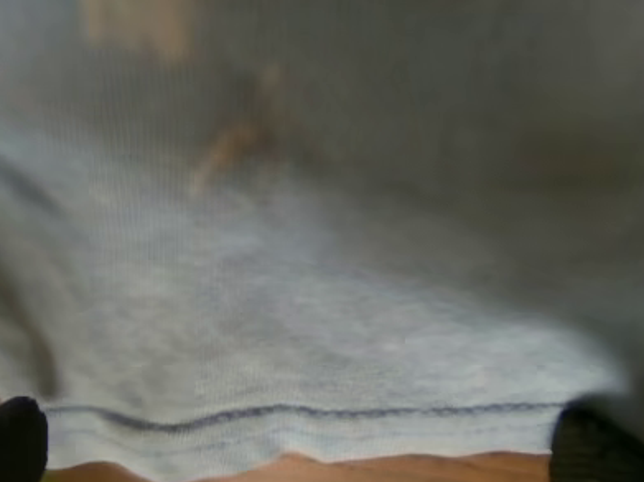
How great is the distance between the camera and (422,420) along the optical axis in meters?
0.100

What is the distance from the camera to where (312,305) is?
0.087 m

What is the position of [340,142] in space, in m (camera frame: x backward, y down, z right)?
(-0.071, -0.013, 0.002)

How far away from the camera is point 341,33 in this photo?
0.063m

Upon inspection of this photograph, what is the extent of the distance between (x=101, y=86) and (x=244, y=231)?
28 mm

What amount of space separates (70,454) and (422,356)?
8.4cm

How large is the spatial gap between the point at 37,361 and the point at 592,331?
0.100 m

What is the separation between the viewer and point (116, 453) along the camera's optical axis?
0.382 feet

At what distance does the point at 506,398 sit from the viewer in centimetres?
9.5

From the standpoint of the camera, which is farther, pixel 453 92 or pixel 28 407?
pixel 28 407

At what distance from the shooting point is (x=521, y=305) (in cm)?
8.3

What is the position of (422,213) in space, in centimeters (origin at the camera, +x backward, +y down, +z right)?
(-7.6, -0.4, 1.4)

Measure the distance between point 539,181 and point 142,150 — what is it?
54 mm

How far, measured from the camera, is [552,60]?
2.48 inches

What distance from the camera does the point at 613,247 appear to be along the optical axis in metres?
0.076

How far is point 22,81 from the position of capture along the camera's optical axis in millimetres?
70

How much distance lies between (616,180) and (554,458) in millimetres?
55

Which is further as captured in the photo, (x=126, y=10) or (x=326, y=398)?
(x=326, y=398)

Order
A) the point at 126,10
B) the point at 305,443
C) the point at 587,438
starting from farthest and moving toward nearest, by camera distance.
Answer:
the point at 305,443 → the point at 587,438 → the point at 126,10

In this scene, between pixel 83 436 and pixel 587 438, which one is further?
pixel 83 436

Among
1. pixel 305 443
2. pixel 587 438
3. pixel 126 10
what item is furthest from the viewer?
pixel 305 443

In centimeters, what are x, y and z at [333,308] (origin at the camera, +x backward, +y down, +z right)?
(-8.7, 1.1, 0.2)

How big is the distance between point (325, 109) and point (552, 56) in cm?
2.7
